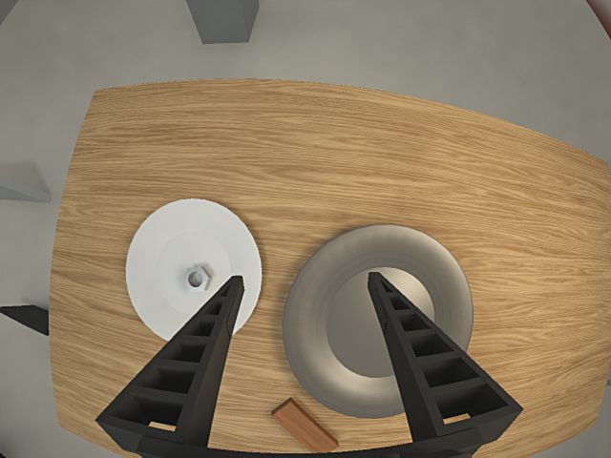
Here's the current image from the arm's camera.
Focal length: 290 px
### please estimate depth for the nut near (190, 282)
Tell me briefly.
14.1 in or so.

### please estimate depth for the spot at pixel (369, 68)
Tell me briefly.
57.6 in or so.

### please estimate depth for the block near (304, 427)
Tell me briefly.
12.9 in or so.

